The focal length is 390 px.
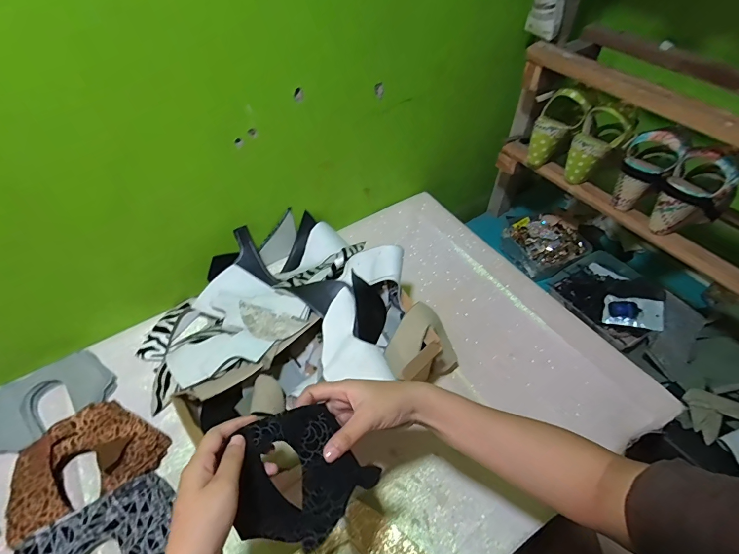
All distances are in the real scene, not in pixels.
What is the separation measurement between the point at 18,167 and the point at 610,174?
0.921 meters

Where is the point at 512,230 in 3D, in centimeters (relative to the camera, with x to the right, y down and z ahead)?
(33.8, -10.9, 91.6)

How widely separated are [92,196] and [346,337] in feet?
1.299

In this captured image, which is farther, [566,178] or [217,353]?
[566,178]

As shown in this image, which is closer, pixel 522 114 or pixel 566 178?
pixel 566 178

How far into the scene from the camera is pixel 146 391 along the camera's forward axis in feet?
1.981

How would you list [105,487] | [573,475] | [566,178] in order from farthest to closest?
[566,178] → [105,487] → [573,475]

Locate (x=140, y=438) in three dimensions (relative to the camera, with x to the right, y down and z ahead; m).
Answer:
(-0.318, 0.224, 0.537)

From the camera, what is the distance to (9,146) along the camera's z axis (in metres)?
0.447

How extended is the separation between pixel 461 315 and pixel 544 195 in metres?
0.583

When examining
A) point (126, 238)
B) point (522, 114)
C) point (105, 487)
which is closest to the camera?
point (105, 487)

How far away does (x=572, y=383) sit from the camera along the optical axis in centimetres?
60.4

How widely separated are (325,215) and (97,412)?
50.6cm

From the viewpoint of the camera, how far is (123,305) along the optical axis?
63.9 cm

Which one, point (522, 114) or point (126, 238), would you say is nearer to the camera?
point (126, 238)

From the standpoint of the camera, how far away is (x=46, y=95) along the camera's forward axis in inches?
17.29

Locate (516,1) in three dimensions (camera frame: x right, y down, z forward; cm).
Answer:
(26.7, -50.1, 70.2)

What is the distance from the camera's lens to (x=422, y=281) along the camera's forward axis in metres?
0.736

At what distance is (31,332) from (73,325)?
1.95 inches

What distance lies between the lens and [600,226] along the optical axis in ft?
3.298

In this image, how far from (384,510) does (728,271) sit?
24.82 inches

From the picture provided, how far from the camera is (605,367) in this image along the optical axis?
0.612 meters

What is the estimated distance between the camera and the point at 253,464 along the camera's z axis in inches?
13.99
